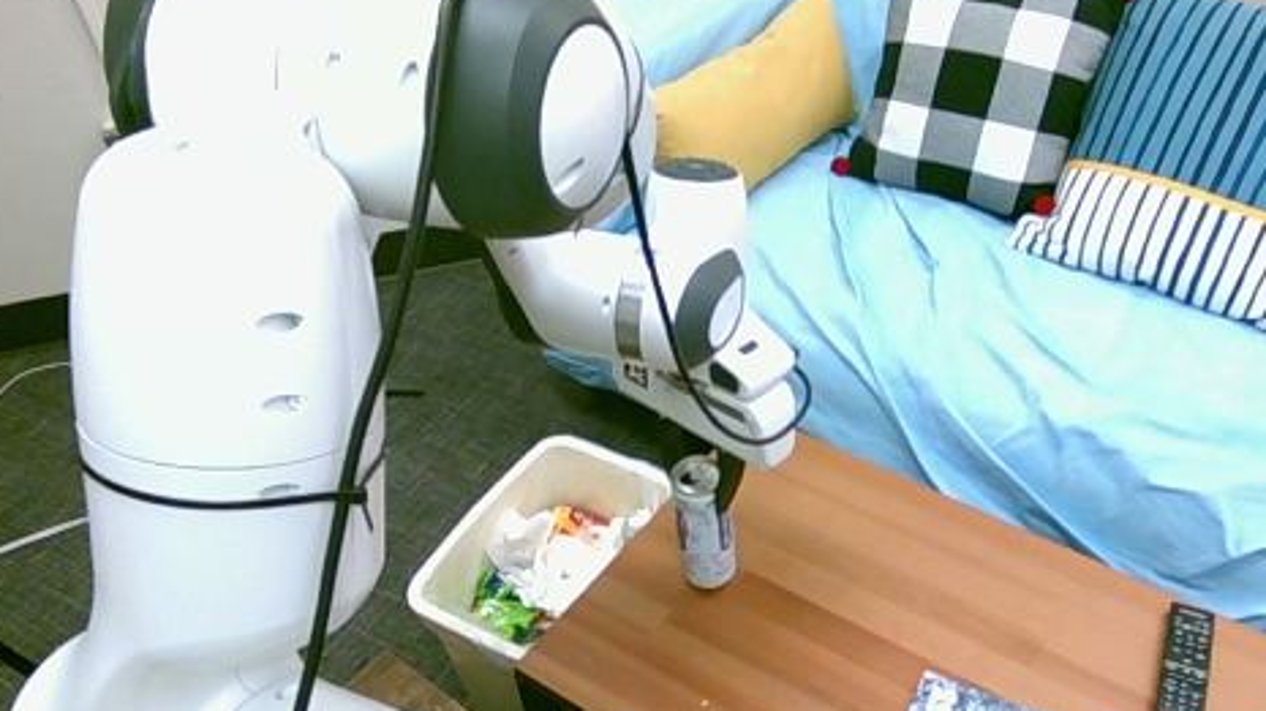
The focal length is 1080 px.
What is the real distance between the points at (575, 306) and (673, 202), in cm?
10.9
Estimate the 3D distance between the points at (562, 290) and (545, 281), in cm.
1.3
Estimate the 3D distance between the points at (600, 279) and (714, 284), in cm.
8.5
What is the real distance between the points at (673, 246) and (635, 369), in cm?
23.0
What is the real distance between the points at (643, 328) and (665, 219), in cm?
8.8
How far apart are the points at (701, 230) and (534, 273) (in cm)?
12.9
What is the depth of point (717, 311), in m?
0.801
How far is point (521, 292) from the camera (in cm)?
79.5
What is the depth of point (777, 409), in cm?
92.1
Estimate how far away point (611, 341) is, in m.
0.811
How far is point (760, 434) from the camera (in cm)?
92.4
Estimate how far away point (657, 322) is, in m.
0.788
